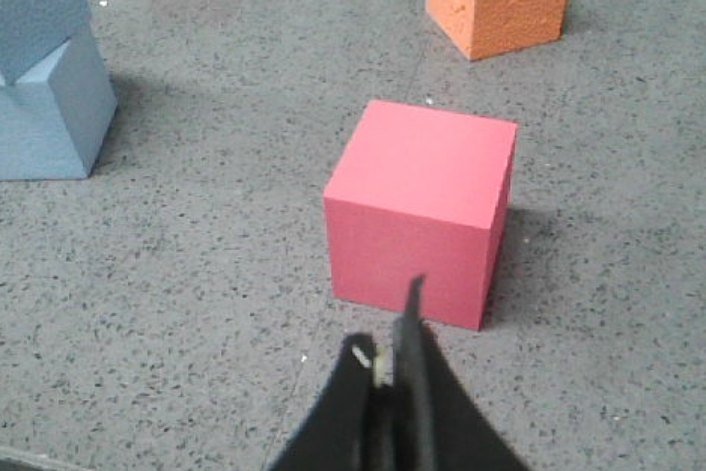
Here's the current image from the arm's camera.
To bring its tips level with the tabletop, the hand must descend 0.14 metres.
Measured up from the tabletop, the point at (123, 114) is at 0.00 metres.
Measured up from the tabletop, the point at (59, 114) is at 0.04 metres.
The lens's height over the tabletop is 0.25 metres.
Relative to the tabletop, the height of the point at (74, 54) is 0.05 metres.
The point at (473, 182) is 0.06 metres above the tabletop.
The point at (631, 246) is 0.00 metres above the tabletop.
